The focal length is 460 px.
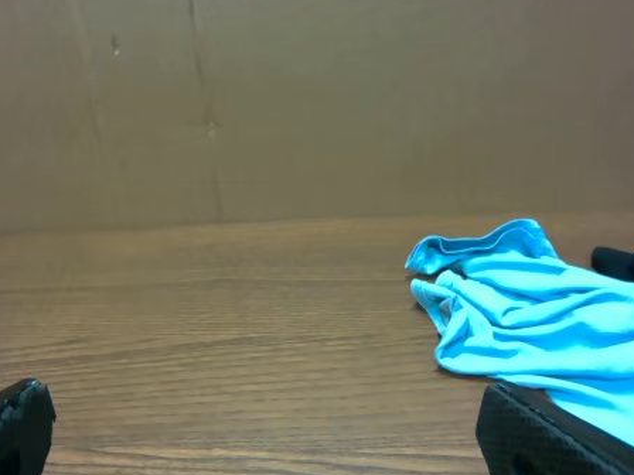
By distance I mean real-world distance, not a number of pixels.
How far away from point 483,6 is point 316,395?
1.504 feet

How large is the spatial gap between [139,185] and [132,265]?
0.129 metres

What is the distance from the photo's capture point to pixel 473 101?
576mm

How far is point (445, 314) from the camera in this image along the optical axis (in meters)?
0.405

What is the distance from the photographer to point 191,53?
21.10 inches

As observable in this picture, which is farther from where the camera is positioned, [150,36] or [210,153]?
[210,153]

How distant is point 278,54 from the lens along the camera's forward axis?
1.779 ft

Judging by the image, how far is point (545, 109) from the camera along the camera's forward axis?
1.917ft

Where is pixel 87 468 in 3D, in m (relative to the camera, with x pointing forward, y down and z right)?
(0.285, 0.152, -0.151)

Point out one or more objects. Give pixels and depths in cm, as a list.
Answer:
- blue shirt (552, 317): 38.8 cm

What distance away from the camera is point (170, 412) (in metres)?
0.329

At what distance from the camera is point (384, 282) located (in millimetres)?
487

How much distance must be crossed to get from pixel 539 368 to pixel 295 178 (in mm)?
366

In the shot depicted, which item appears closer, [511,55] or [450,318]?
[450,318]

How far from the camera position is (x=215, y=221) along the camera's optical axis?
0.634m

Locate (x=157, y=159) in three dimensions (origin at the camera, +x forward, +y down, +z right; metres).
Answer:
(0.591, -0.105, -0.212)

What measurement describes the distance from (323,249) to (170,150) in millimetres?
240
